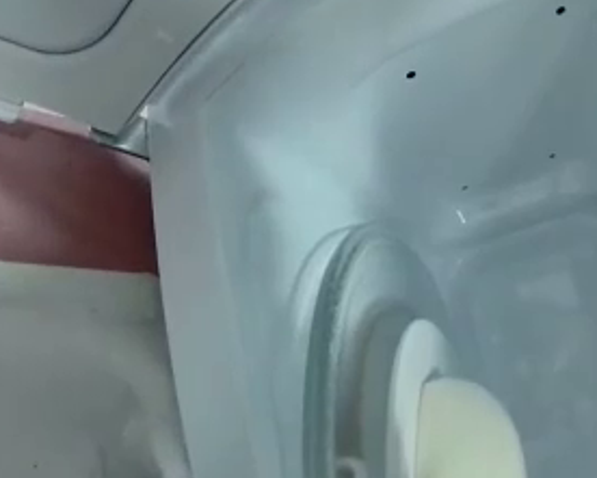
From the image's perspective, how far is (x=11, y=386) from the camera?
62 mm

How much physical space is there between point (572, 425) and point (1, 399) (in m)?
0.340

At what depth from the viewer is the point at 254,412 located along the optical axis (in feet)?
0.219

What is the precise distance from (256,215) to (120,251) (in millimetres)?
51

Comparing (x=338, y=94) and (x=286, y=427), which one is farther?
(x=338, y=94)

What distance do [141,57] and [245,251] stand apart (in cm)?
6.1

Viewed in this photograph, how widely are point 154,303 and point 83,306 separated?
25mm

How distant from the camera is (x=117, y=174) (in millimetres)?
118

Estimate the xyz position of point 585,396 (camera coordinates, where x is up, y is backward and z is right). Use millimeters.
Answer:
(-106, -189, 229)

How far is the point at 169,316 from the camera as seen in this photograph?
84 millimetres

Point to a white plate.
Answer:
(470,440)

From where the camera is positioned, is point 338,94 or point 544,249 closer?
point 338,94

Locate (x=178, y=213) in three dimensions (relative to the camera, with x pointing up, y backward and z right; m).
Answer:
(0.008, -0.091, -0.033)

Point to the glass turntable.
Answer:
[336, 427]

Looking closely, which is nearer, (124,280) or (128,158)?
(124,280)

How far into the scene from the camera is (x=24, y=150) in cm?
9.1

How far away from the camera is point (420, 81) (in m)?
0.128

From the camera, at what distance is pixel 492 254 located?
0.263 metres

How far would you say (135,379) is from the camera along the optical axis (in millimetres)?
90
